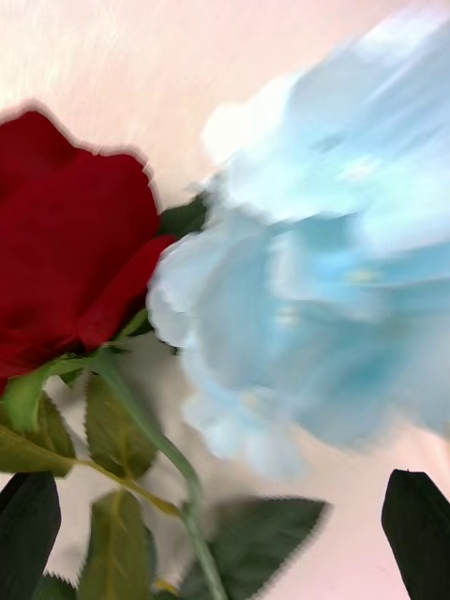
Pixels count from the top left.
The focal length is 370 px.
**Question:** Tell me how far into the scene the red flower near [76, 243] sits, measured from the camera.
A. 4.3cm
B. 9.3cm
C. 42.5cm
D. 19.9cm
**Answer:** B

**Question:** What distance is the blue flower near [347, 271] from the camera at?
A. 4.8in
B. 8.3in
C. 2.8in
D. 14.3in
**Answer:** C

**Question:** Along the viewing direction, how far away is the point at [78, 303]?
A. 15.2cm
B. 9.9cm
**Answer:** B

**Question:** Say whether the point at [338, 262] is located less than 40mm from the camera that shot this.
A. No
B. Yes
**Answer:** A

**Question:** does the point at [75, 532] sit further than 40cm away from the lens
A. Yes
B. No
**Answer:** B

